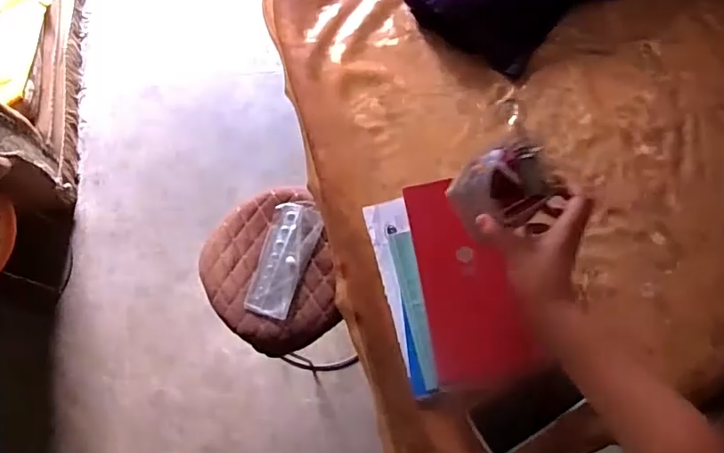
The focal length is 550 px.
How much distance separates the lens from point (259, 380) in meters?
1.431

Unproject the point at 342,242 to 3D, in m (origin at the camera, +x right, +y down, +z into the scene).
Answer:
(-0.025, 0.021, 0.728)

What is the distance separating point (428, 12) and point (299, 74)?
0.221m

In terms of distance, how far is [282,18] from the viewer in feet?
2.834

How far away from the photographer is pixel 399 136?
76.3 centimetres

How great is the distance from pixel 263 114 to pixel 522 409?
1.283m

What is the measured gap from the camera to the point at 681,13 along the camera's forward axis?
840 mm

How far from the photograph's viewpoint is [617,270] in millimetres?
675

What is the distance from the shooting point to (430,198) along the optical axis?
2.026 feet

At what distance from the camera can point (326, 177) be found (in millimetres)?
760

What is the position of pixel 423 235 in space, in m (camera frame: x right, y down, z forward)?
(0.069, 0.011, 0.610)

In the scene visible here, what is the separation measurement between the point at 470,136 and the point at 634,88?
286 millimetres

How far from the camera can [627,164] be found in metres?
0.716

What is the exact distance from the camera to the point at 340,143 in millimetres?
773

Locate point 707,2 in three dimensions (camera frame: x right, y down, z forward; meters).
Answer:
(0.710, -0.424, 0.882)

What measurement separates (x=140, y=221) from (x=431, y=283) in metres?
1.295
